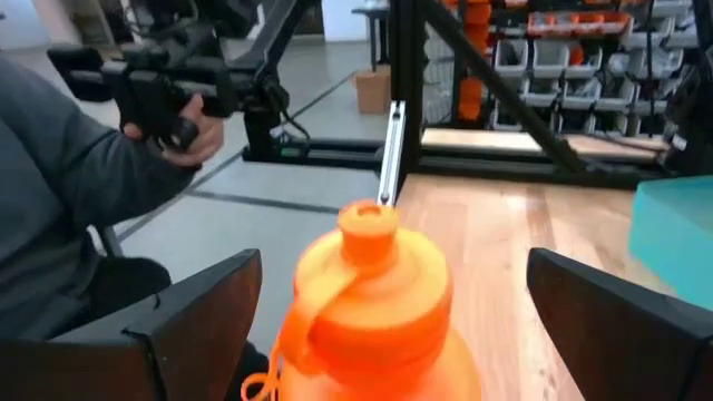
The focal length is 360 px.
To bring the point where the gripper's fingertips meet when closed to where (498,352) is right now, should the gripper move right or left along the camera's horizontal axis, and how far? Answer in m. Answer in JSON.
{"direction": "right", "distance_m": 0.097}

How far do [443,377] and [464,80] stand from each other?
247.7cm

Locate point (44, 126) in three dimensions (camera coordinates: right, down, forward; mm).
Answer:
(-380, -93, 431)

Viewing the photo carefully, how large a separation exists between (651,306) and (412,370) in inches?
2.21

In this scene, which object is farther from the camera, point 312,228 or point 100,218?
point 312,228

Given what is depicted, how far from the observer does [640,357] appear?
6.8cm

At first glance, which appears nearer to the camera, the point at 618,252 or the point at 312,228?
the point at 618,252

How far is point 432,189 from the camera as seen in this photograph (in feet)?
1.62

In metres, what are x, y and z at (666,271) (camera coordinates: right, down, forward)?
(0.274, 0.060, 0.318)

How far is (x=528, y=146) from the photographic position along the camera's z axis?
0.53 metres

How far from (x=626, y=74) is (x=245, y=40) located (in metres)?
1.95

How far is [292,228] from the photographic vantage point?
183.3cm

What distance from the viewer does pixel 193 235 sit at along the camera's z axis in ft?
6.05

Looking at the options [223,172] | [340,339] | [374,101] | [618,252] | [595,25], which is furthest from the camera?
[374,101]

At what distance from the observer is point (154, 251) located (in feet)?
5.72

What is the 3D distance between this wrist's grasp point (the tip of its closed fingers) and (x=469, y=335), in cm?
21.7

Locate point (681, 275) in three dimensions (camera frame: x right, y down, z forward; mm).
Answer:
(274, 61, 304)

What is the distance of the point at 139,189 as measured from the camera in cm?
46.0

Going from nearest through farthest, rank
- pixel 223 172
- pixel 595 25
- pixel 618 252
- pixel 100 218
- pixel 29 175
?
pixel 618 252, pixel 29 175, pixel 100 218, pixel 595 25, pixel 223 172

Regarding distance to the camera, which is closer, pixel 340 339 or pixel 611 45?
pixel 340 339

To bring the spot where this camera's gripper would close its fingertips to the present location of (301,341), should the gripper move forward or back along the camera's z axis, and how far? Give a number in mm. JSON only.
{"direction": "back", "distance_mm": 20}

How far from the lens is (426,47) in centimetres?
45.7

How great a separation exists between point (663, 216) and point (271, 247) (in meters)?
1.56

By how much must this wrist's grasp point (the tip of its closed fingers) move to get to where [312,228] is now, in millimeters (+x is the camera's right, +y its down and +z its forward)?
(-243, 108, 1712)

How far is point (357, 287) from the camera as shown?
93mm

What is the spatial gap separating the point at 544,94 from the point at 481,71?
5.341 feet

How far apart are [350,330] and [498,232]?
0.35m
